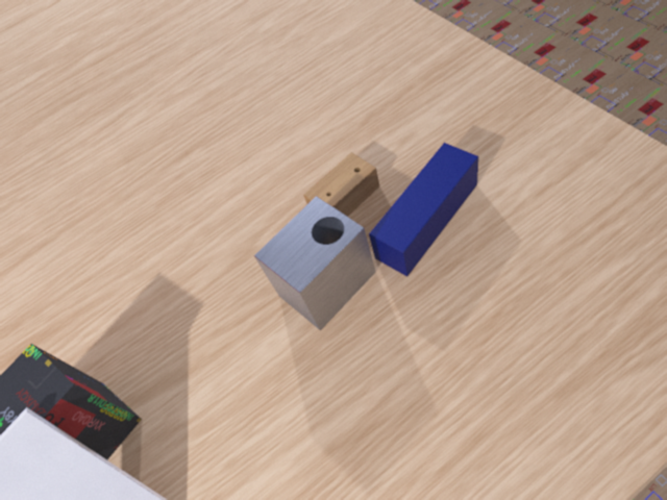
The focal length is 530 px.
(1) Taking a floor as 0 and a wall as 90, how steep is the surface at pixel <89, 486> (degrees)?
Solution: 51
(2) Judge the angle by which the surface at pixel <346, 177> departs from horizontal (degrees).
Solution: 0
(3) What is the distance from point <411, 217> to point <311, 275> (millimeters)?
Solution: 103
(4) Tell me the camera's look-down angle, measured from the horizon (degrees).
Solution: 56
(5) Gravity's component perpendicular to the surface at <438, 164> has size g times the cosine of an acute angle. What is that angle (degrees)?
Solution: 0
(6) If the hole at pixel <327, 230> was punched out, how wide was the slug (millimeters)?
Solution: 26
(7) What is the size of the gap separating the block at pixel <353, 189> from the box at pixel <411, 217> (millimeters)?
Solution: 44
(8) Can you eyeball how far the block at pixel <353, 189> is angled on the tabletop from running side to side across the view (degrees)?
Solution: 44
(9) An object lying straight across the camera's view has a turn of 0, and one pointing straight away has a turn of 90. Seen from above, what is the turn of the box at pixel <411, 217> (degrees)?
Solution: 52
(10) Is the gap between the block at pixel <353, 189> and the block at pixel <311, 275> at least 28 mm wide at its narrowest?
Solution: No.
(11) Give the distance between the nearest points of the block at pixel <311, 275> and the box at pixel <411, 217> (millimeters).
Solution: 9
